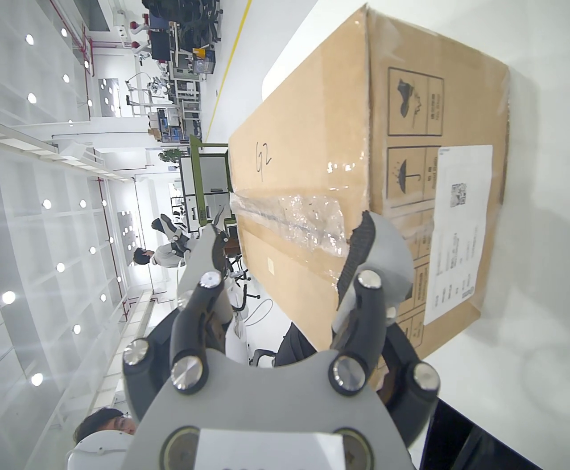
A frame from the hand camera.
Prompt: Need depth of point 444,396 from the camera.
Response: ~26.7 centimeters.

